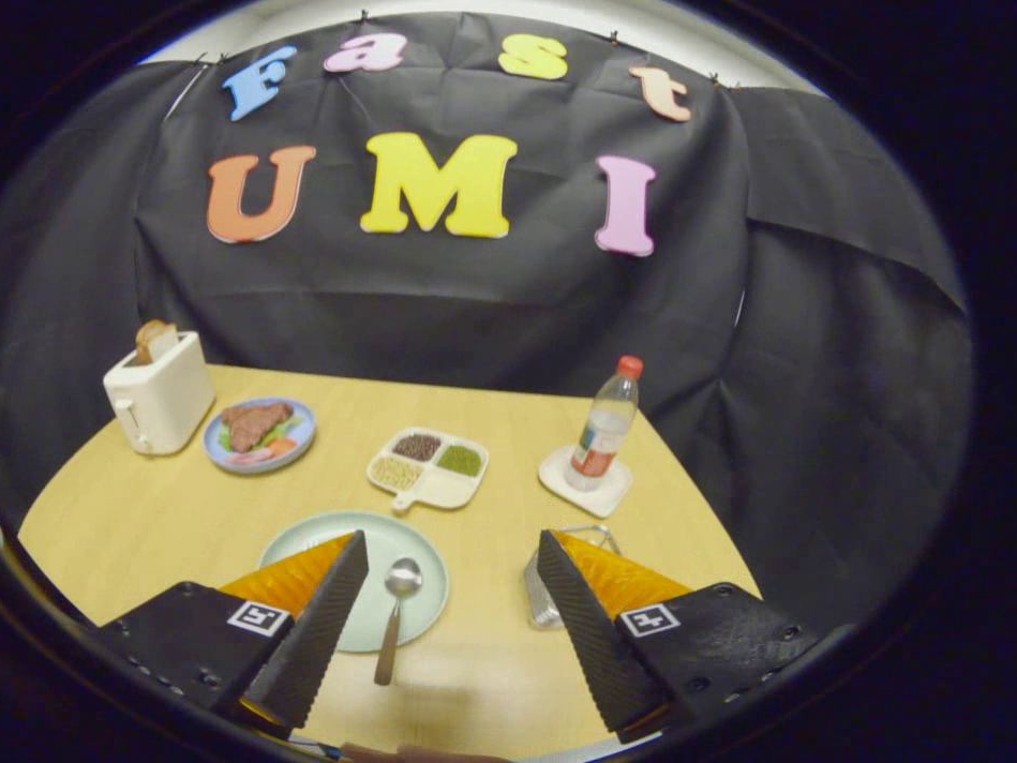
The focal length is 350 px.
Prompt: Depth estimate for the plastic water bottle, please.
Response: About 410 mm

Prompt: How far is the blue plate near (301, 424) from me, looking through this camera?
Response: About 535 mm

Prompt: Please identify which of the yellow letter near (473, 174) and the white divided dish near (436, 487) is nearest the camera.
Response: The white divided dish

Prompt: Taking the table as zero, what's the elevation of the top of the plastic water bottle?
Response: About 225 mm

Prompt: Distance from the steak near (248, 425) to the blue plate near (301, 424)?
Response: About 96 mm

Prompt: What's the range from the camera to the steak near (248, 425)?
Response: About 479 mm

